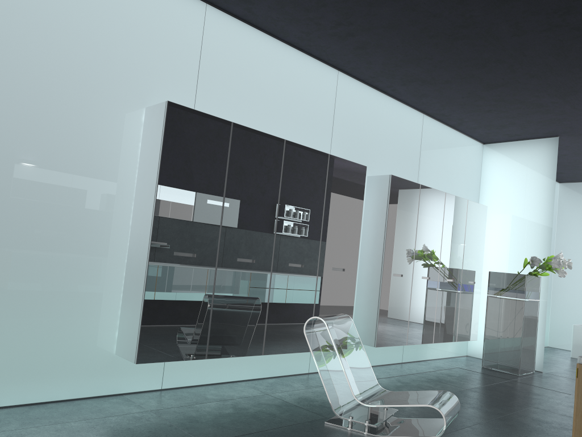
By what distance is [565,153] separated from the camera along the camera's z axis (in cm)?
915

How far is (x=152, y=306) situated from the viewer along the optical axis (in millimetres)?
4221

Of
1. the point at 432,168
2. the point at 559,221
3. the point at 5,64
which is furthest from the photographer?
the point at 559,221

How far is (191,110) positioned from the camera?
4.44 meters

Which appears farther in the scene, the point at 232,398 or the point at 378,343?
the point at 378,343

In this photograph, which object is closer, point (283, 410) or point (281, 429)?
point (281, 429)

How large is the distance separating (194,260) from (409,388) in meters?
3.08

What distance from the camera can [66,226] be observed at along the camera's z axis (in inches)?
162

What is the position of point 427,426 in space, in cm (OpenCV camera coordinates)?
(113, 163, 417)

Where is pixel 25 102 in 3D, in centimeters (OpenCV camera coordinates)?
(-204, -98, 388)

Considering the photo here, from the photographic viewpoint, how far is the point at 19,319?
389cm

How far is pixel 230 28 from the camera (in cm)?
519

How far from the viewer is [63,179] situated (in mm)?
4093

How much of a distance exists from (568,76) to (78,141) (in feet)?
17.6

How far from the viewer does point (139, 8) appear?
4503mm

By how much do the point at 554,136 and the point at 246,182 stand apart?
5860 millimetres

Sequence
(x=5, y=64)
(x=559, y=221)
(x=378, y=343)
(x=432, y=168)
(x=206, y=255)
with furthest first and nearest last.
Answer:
(x=559, y=221)
(x=432, y=168)
(x=378, y=343)
(x=206, y=255)
(x=5, y=64)

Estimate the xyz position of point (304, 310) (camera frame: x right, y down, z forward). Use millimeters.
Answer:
(151, 877, 5471)

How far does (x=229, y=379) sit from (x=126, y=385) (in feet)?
3.78

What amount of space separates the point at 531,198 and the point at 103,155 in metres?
6.89

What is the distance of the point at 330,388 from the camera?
4.33 meters

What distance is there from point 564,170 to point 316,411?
336 inches
